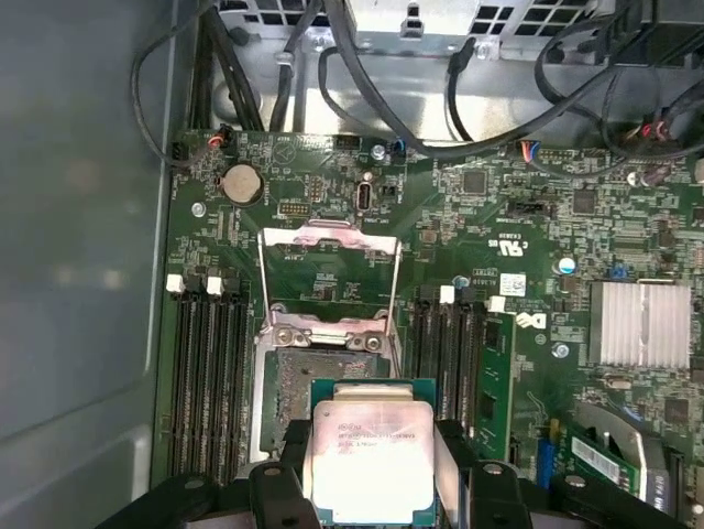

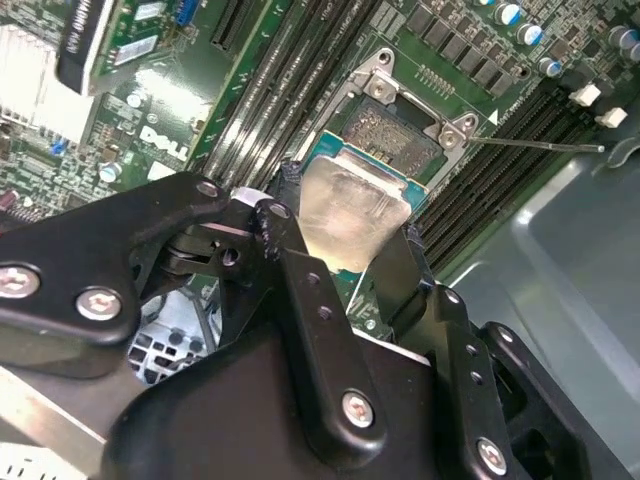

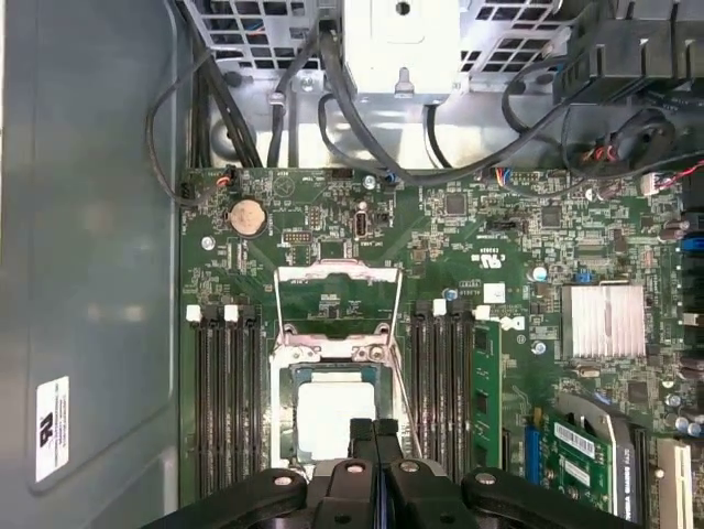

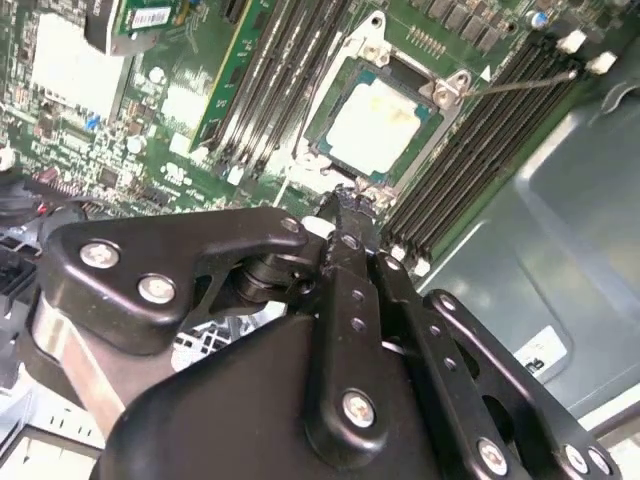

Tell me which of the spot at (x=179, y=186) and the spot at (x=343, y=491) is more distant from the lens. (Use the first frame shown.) The spot at (x=179, y=186)
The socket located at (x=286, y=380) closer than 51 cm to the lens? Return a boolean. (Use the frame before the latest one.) True
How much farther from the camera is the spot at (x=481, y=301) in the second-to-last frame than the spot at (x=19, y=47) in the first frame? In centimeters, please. 12.9 cm
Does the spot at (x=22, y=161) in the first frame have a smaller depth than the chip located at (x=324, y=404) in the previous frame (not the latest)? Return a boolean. True
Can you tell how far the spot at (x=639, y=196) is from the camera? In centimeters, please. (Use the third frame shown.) Roughly 26.5 cm
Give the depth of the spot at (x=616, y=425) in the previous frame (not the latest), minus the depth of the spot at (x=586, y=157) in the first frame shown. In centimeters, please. -3.8 cm
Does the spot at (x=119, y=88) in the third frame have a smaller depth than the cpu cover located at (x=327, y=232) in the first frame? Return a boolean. True
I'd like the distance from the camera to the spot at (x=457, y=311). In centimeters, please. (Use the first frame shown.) Roughly 22.1 cm
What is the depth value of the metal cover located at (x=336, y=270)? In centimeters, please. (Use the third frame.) Roughly 25.2 cm
